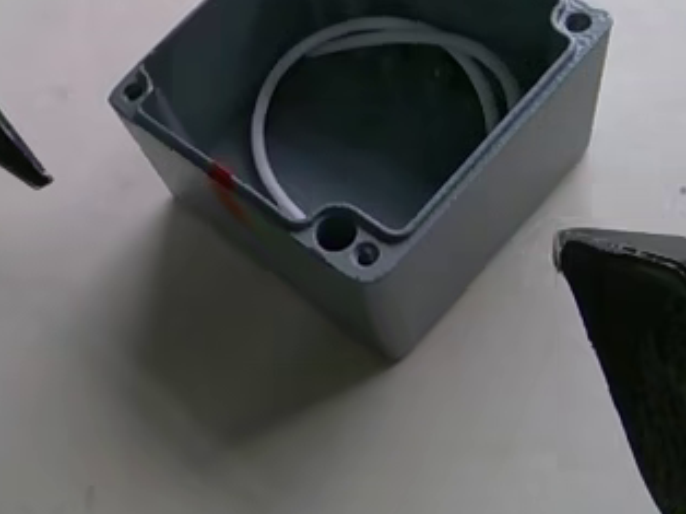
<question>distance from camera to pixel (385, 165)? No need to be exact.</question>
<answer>~21 cm</answer>
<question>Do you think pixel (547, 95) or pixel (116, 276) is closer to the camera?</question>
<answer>pixel (547, 95)</answer>
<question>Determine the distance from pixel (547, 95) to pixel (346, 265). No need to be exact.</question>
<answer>~5 cm</answer>
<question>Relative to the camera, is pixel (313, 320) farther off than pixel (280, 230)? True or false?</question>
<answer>true</answer>
